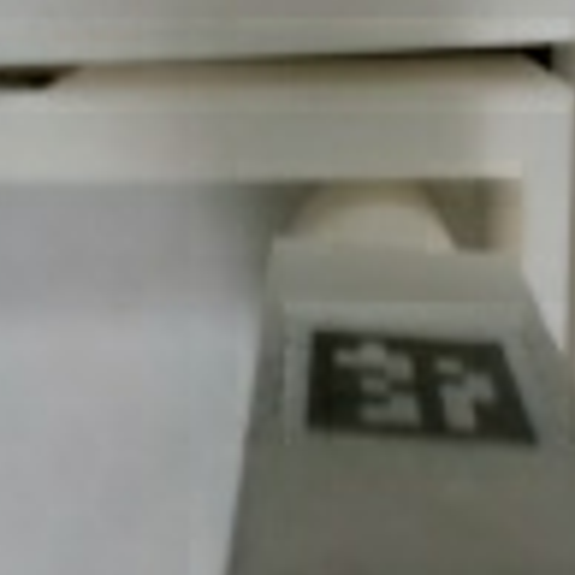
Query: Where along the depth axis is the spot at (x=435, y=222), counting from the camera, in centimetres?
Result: It's 13.0 centimetres away.
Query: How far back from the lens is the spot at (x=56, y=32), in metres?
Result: It's roughly 0.125 metres from the lens.
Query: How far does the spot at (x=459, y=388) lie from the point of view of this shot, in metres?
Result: 0.085 metres or so.
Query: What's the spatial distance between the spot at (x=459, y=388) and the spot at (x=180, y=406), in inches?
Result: Straight line: 3.1 inches.
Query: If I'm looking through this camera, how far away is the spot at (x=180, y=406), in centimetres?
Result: The camera is 15.5 centimetres from the spot at (x=180, y=406).
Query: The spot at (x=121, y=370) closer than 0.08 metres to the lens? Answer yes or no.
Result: no
